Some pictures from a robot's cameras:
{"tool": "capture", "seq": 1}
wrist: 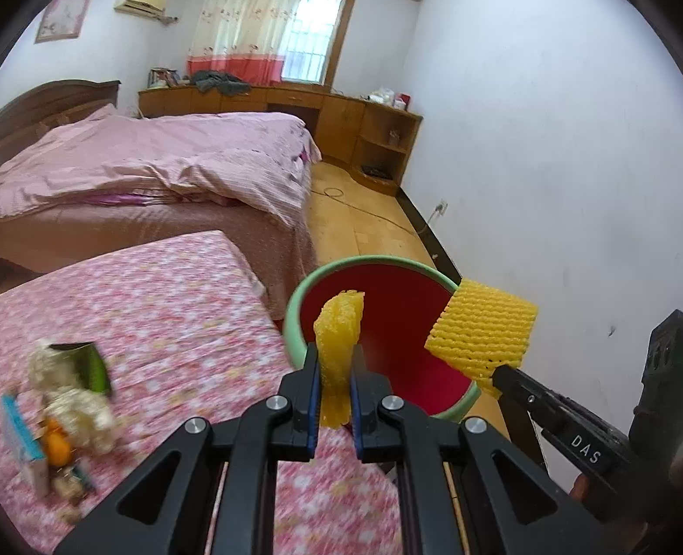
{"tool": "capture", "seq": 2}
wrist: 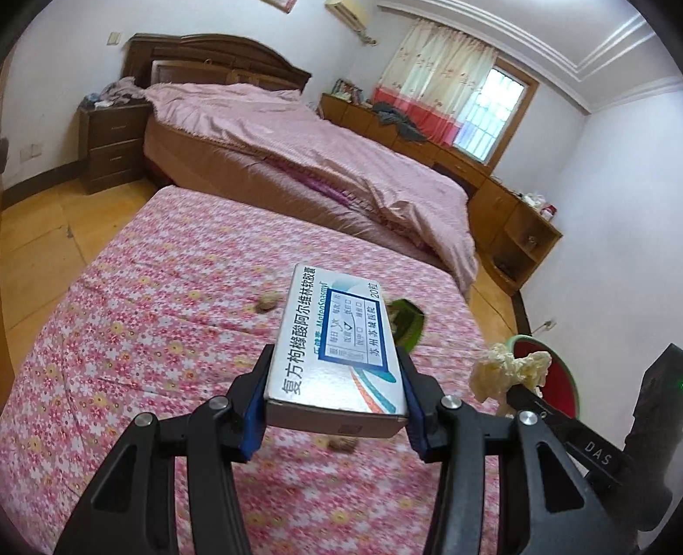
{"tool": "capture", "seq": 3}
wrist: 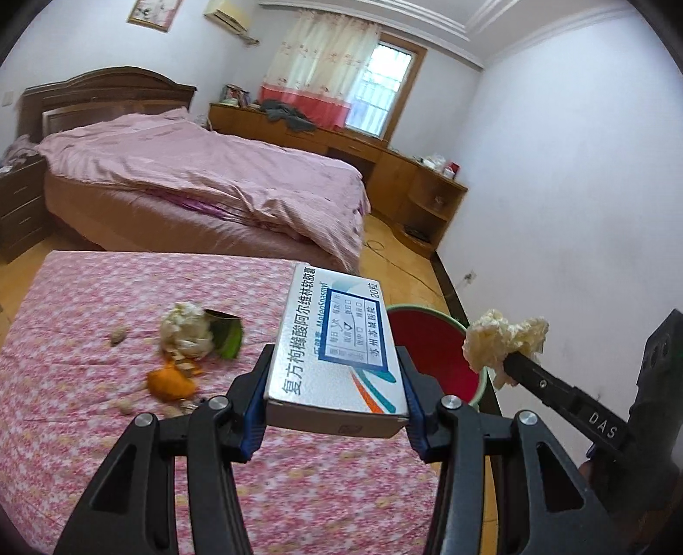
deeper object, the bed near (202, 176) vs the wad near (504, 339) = The bed
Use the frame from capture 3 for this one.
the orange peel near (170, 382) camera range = 0.22 meters
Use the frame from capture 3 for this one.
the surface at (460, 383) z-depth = 0.46 meters
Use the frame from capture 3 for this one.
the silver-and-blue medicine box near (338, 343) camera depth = 0.10 meters
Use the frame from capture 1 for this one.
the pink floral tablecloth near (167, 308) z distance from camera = 0.26 meters
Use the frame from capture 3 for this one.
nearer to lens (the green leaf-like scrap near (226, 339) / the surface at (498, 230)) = The green leaf-like scrap near (226, 339)
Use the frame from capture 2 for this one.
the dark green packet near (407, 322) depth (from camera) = 0.29 meters
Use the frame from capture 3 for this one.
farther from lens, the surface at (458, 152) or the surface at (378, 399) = The surface at (458, 152)
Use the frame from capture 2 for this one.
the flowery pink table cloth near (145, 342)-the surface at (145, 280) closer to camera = The flowery pink table cloth near (145, 342)
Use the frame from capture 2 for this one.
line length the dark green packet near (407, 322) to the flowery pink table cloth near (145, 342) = 0.27 meters
